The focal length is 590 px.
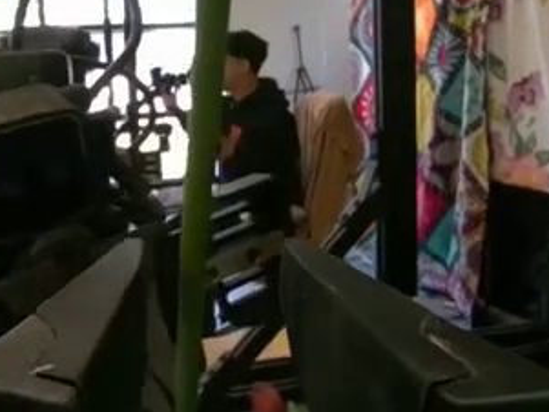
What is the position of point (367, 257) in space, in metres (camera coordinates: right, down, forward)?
(0.103, 0.060, 0.731)

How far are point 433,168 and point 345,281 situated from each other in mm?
3066

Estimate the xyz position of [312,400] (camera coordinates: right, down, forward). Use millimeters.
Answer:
(5, 29, 94)

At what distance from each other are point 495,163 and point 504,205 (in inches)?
7.33

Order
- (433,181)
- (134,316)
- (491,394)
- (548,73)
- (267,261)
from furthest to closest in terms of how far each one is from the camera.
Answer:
(433,181)
(548,73)
(267,261)
(134,316)
(491,394)

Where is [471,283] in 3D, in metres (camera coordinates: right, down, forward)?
(0.863, 0.344, 2.914)

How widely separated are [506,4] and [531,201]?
0.81 meters

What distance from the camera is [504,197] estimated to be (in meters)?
2.77

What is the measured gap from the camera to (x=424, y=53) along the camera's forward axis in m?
2.99

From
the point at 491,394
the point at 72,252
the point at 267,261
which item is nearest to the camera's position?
the point at 491,394

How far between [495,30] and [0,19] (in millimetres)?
3122

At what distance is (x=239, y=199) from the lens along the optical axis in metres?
0.23

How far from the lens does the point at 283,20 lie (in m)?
4.42

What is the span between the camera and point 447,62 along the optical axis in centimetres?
285.3

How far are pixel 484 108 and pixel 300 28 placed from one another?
204.1 centimetres

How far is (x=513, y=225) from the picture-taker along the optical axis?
2.75 m

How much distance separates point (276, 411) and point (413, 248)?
0.23 metres

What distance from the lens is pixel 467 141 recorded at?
2.79 metres

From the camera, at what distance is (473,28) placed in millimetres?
2664

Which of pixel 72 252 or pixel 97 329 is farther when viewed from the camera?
pixel 72 252

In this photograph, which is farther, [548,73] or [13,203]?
[548,73]

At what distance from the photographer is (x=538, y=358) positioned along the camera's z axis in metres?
0.79

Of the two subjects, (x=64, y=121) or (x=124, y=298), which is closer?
(x=124, y=298)
